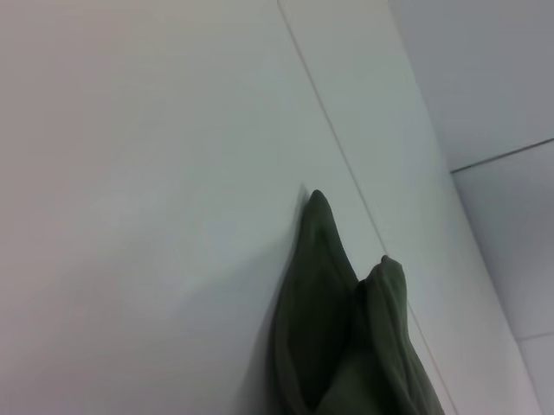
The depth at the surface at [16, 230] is 12.9 centimeters.
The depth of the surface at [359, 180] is 42.0 centimeters.
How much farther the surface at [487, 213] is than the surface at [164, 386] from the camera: 80.0 centimeters.
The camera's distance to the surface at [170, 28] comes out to 22.6 centimeters.
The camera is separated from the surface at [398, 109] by 67.4 centimeters.
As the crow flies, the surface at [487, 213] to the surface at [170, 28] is 85.5 centimeters.
